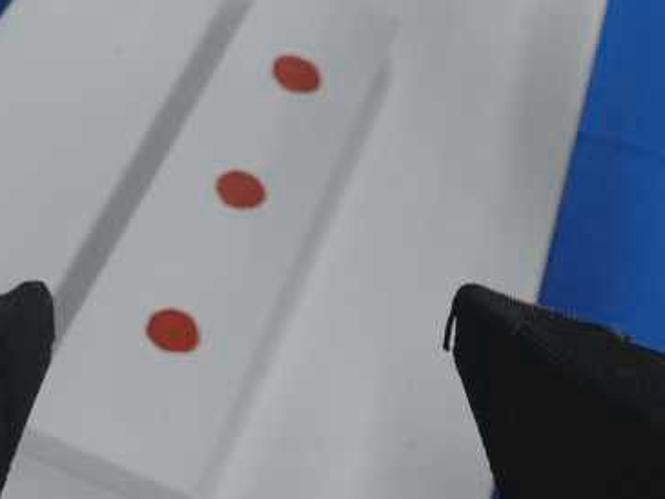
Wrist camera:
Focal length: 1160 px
Identify whichever of the spot at column 405, row 359 and the spot at column 613, row 224 lies farther from the camera.
the spot at column 613, row 224
Compute the depth difference, the spot at column 494, row 28 minus the spot at column 19, row 299.
about 0.350 m
Depth of the spot at column 423, row 144 from the viewer?
about 0.453 m
i need the depth for the spot at column 476, row 166
about 0.453 m
I'd like the distance from the camera to the spot at column 230, row 15.
about 0.466 m
Measure the straight-line distance from the spot at column 613, row 224 to the spot at column 405, row 359.
about 0.113 m
how far is the spot at column 19, row 299 from the spot at column 476, row 166 in real life
about 0.320 m
